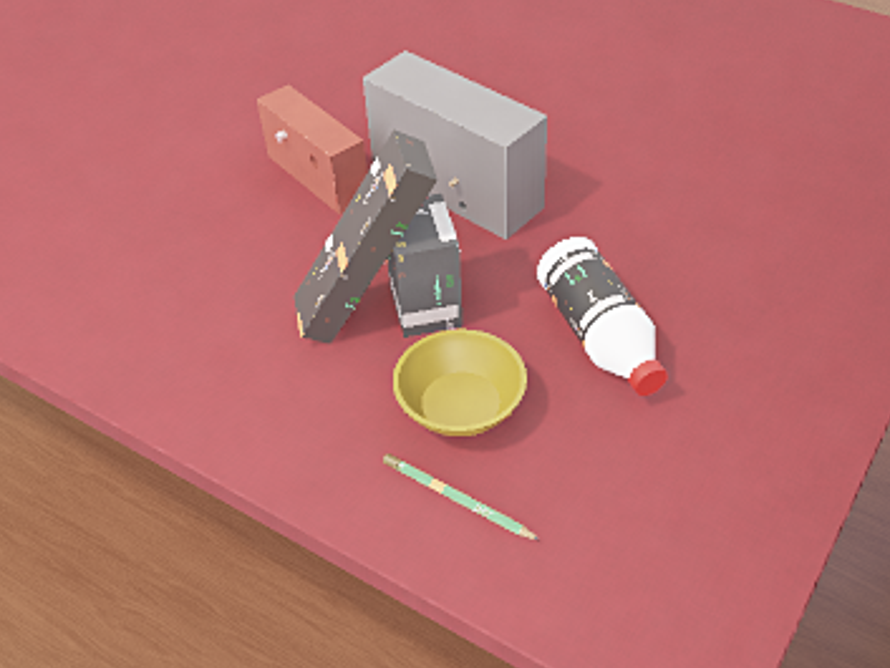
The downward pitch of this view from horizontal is 47°.
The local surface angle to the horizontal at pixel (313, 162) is 89°.
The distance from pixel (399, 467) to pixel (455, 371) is 111 mm.
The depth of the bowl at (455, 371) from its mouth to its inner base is 31 mm.
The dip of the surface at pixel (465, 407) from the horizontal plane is 0°.
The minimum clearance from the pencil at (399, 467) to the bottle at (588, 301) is 152 mm.
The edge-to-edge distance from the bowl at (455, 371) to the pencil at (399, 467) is 32 mm.
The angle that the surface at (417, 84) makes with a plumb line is 90°.
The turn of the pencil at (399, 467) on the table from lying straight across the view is 34°.
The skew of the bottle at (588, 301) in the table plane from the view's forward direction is 19°.
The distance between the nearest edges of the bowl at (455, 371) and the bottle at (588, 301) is 60 mm.
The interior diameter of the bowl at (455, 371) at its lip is 102 mm.
